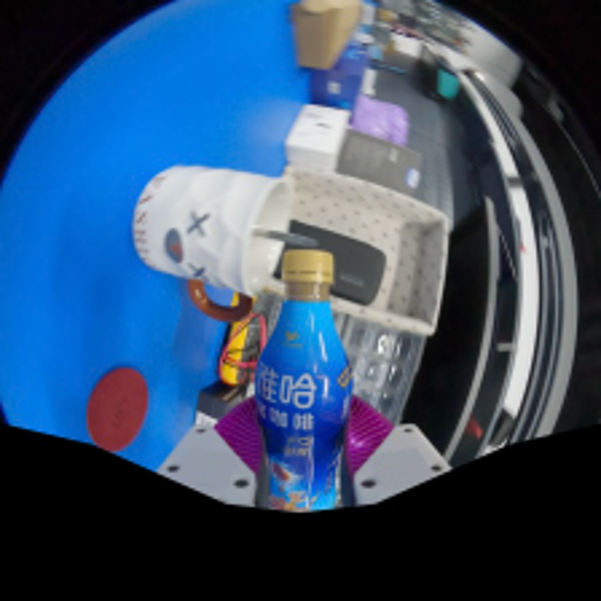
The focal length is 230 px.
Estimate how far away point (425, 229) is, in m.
0.457
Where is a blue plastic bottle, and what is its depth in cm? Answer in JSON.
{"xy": [304, 393], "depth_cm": 9.4}
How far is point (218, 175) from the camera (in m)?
0.118
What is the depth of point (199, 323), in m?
0.277
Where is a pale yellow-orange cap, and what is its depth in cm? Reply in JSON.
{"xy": [299, 266], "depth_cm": 10.2}
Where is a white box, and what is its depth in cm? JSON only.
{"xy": [315, 138], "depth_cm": 36.7}
